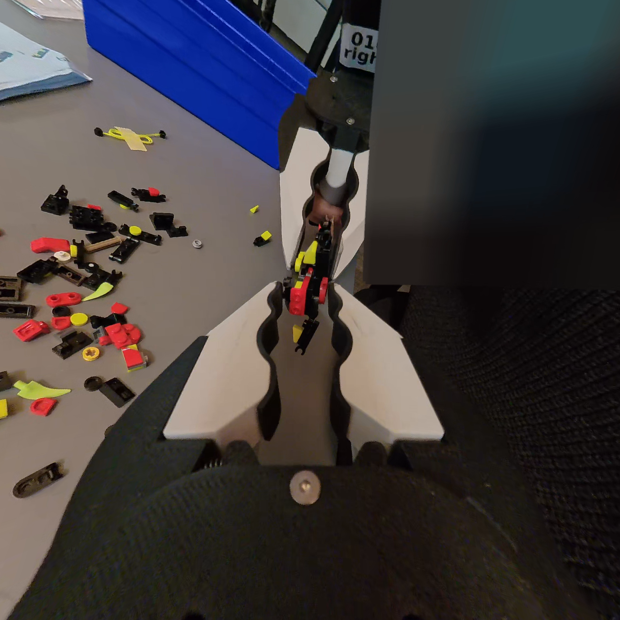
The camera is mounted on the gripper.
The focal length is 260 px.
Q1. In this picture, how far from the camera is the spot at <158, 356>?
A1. 6.8 inches

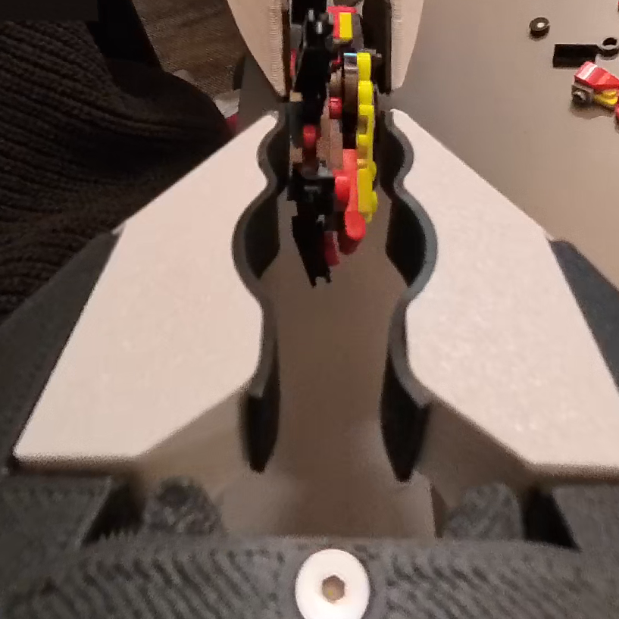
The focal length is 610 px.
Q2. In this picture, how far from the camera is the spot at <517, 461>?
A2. 2.7 inches

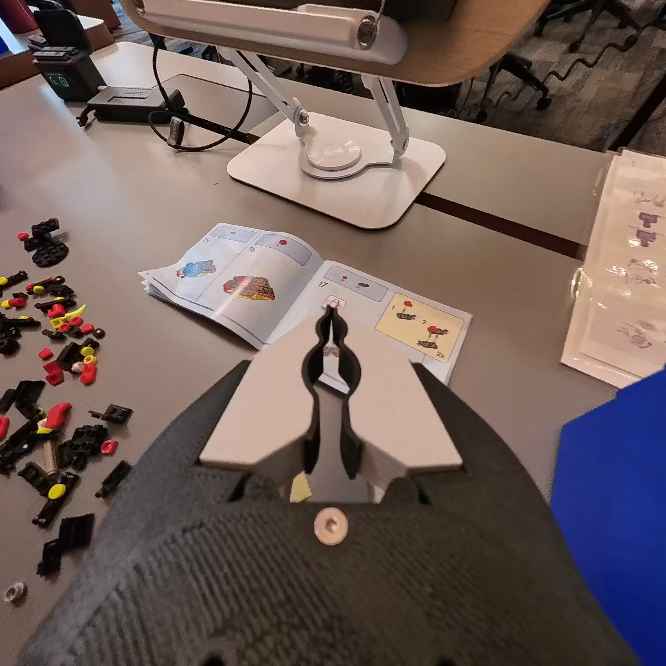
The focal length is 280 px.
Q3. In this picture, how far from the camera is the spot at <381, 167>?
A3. 12.5 inches

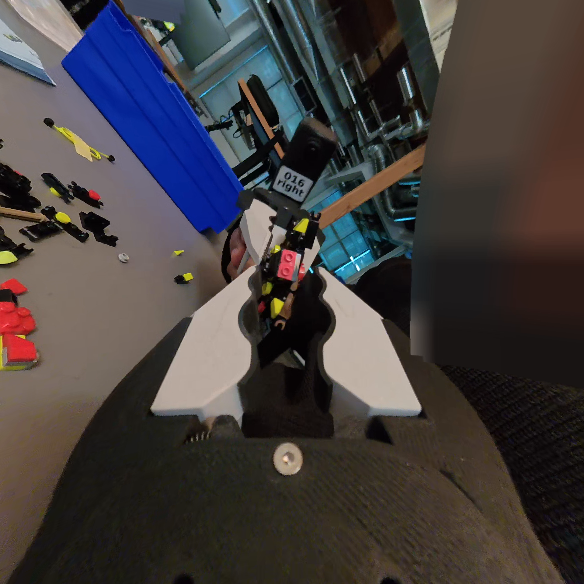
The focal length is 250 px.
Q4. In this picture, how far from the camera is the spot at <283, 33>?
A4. 194.9 inches

